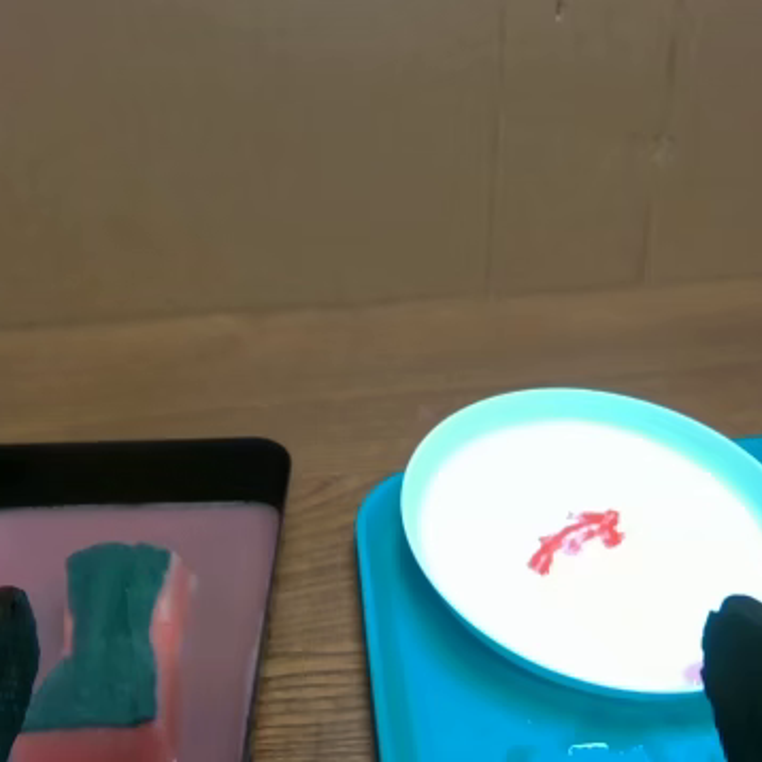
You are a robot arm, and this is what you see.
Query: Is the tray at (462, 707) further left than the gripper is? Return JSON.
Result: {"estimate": false}
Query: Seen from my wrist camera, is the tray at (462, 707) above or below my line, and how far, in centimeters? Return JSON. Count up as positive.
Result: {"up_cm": -15.8}
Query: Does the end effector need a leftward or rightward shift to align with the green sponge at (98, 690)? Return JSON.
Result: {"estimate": "left"}
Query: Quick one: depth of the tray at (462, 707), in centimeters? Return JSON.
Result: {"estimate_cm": 26.6}
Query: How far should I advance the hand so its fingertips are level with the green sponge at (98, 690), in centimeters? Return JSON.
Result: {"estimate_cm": 10.2}
